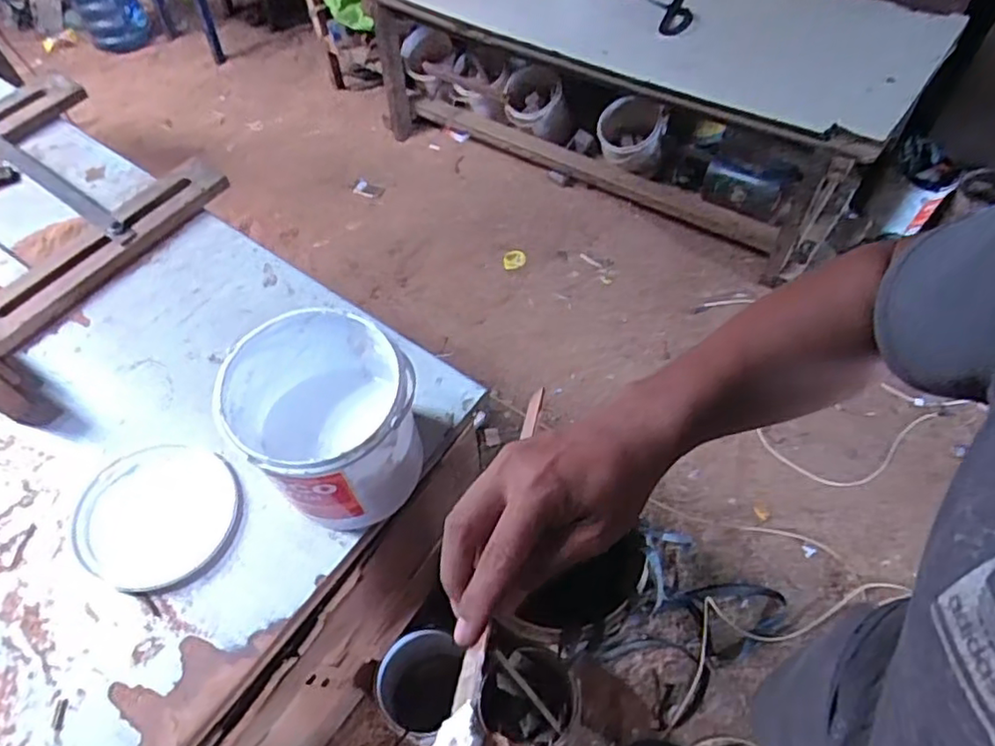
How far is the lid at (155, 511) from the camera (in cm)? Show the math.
Edge pixels: (71, 520), (240, 519)
True size ≈ 19.8 cm
Size in the image = √((240 - 71)² + (520 - 519)²) = 169 px
Focal length ≈ 640 px
Depth = focal length · true size / size in the image = 640 · 19.8 / 169 = 75.0 cm
